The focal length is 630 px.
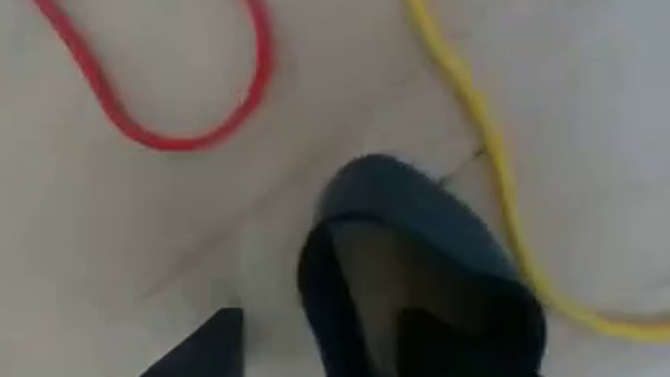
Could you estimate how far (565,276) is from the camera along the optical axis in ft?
0.360

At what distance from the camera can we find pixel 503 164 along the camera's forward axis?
0.104 meters

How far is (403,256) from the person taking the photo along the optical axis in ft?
0.340

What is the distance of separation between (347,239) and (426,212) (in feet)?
0.045

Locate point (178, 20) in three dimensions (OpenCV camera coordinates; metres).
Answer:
(-0.025, -0.027, 0.098)

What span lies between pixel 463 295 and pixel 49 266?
71mm

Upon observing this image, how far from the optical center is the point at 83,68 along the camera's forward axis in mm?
97

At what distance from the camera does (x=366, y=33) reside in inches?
3.94

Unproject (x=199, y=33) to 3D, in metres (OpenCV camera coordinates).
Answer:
(-0.022, -0.025, 0.099)

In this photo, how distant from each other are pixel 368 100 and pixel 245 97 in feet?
0.065

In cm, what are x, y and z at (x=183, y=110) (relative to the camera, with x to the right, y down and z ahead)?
(-2.5, -1.3, 10.1)

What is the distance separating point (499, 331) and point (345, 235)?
1.16 inches

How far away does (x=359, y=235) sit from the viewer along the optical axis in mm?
103

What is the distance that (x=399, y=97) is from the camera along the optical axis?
0.102 m

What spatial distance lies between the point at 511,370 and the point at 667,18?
2.31 inches

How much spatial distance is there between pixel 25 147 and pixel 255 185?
0.040m

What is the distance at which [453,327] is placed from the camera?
100mm

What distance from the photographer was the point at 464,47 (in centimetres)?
10.1
